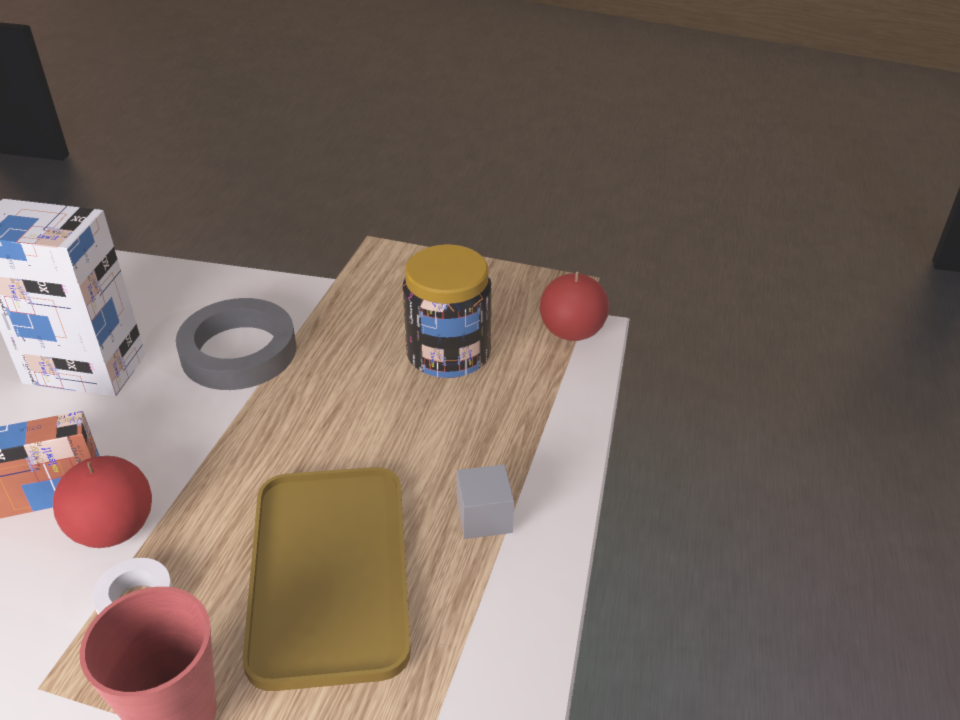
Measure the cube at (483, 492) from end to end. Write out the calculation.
Real span ~ 5.3 cm
Edges: (481, 467), (489, 535)
Span in pixels = sqrt((489 - 481)**2 + (535 - 467)**2) = 68 px
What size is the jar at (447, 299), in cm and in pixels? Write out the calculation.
Real span ~ 12.1 cm
Edges: (447, 245), (447, 377)
Span in pixels = 377 - 245 = 132 px
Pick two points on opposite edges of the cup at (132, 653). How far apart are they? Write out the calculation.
Real span ~ 7.8 cm
Edges: (80, 653), (212, 653)
Span in pixels = 212 - 80 = 132 px
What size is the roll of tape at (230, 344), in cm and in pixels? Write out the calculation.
Real span ~ 10.5 cm
Edges: (179, 355), (293, 332)
Span in pixels = sqrt((293 - 179)**2 + (355 - 332)**2) = 116 px
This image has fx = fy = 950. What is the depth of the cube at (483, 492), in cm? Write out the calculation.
Distance = focal length * real span / span in pixels = 950 * 5.3 / 68 = 74.0 cm
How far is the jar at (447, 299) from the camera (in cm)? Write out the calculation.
Distance = focal length * real span / span in pixels = 950 * 12.1 / 132 = 87.1 cm
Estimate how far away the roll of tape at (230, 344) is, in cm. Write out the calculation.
Distance = focal length * real span / span in pixels = 950 * 10.5 / 116 = 86.0 cm
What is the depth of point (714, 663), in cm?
145.1
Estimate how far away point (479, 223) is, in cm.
238.6
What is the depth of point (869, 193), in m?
2.50
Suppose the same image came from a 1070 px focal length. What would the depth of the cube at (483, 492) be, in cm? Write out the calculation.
Distance = focal length * real span / span in pixels = 1070 * 5.3 / 68 = 83.4 cm
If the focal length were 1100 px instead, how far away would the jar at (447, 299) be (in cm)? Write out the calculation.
Distance = focal length * real span / span in pixels = 1100 * 12.1 / 132 = 100.8 cm
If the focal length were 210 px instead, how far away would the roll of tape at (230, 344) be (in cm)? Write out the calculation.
Distance = focal length * real span / span in pixels = 210 * 10.5 / 116 = 19.0 cm
